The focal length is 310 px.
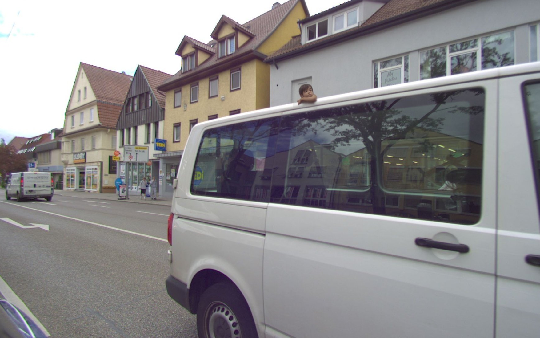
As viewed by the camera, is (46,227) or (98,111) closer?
(46,227)

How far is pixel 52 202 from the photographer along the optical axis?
67.0ft

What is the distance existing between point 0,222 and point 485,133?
13.8 meters

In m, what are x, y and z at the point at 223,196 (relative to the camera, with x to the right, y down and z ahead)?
(-0.43, 0.25, 2.89)

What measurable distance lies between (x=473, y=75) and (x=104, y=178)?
37487 mm

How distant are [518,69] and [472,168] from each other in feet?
1.49

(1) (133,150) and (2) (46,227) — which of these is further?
(1) (133,150)

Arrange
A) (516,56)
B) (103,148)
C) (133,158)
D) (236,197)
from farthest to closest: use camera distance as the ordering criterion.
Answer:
1. (103,148)
2. (133,158)
3. (236,197)
4. (516,56)

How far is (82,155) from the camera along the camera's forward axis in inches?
1441

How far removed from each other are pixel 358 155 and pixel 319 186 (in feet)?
6.67

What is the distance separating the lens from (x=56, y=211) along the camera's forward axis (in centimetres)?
1405

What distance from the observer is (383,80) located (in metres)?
1.45

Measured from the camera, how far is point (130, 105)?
29.7 meters

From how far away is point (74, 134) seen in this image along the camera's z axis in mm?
37560

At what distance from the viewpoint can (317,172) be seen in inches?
68.8

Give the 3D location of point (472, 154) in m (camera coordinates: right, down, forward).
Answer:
(0.86, -0.06, 1.31)

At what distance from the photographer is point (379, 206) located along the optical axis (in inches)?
128

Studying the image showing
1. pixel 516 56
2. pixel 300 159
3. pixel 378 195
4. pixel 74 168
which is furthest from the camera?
pixel 74 168

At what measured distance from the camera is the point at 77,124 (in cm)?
3846

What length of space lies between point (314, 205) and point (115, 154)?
30.7 m

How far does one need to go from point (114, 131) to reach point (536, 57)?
3774 cm

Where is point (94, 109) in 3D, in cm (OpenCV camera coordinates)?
(-2006, -663, 3518)
